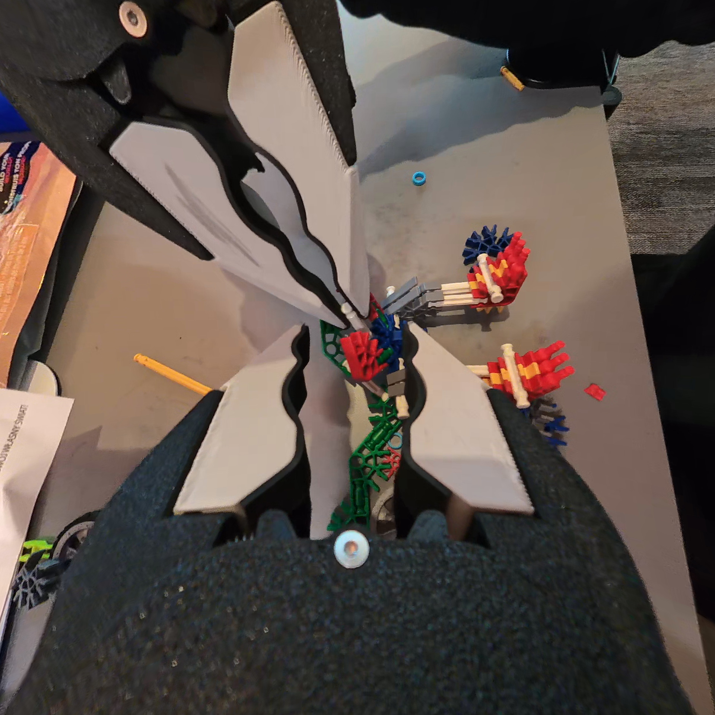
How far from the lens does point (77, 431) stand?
0.648ft

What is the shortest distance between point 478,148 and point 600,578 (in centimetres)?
25.9

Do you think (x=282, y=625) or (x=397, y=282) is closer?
(x=282, y=625)

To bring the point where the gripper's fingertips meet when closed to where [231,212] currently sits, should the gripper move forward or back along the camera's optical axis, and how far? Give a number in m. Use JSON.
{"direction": "back", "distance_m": 0.049}

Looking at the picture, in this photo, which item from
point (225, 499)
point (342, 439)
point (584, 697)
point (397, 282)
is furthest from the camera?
point (397, 282)

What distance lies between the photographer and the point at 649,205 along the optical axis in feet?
3.137

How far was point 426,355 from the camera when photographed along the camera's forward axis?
0.356ft

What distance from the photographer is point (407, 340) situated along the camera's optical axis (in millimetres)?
123

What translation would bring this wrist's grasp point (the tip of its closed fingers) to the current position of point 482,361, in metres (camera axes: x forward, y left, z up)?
(0.031, -0.076, -0.018)

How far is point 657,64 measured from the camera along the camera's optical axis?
42.74 inches

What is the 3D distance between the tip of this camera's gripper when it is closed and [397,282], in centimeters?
6.6

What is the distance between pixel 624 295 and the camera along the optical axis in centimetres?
18.4

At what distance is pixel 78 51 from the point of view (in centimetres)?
7.4

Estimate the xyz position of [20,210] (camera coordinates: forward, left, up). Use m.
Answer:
(0.219, 0.246, 0.107)

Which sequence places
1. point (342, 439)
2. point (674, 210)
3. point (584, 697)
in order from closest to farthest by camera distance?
point (584, 697) < point (342, 439) < point (674, 210)

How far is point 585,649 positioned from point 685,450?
0.199 m

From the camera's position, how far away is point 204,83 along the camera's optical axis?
0.093m

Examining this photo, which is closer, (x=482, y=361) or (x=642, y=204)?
(x=482, y=361)

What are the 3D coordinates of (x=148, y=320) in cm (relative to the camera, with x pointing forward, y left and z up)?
(21.2, 14.8, 2.6)

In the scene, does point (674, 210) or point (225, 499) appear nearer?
point (225, 499)

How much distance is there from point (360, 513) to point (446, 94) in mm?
306

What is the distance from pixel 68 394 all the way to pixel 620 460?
13.53 inches

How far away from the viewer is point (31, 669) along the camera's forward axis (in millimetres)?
43

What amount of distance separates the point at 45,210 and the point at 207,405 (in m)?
0.251

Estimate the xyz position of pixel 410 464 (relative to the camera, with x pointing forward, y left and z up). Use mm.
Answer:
(70, -12, -25)

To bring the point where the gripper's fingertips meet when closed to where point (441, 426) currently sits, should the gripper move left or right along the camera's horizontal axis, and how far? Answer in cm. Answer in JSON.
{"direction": "right", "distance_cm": 2.2}

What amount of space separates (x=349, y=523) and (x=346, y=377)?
0.270 ft
